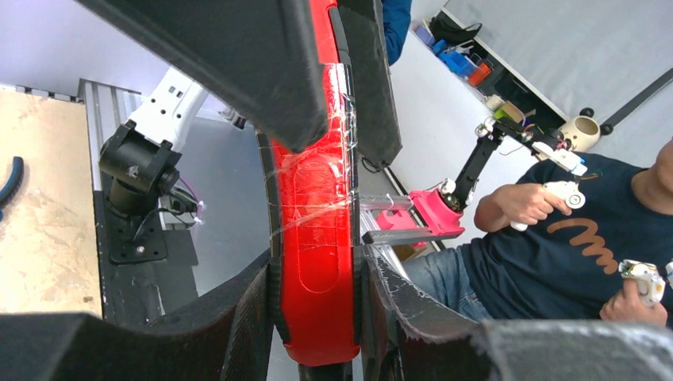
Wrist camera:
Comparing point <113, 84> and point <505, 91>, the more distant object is point <505, 91>.
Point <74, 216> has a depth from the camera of 46 centimeters.
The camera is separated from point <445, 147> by 269 centimeters.
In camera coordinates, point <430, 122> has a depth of 279 centimeters.
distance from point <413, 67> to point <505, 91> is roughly 77 centimeters
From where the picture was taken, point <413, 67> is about 289 centimeters away.
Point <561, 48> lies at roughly 236 centimeters from the camera.
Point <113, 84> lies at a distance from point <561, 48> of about 274 centimeters.
